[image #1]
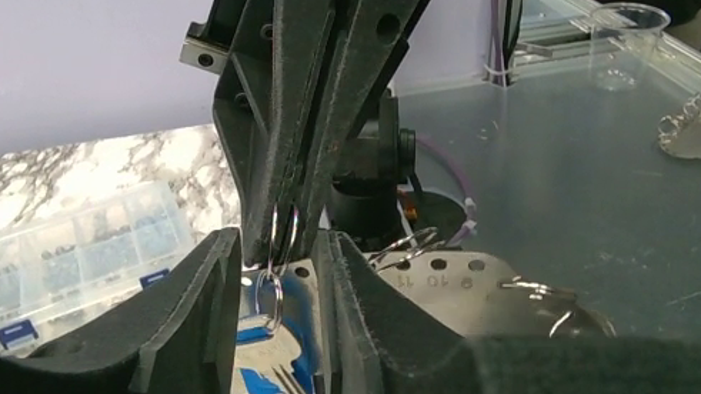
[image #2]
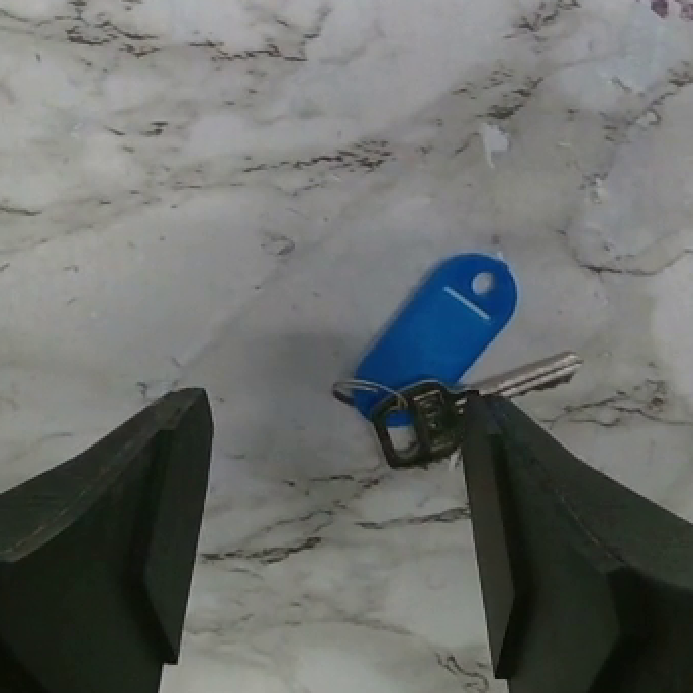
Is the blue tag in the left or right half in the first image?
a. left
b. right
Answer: a
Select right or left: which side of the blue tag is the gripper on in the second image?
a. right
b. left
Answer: b
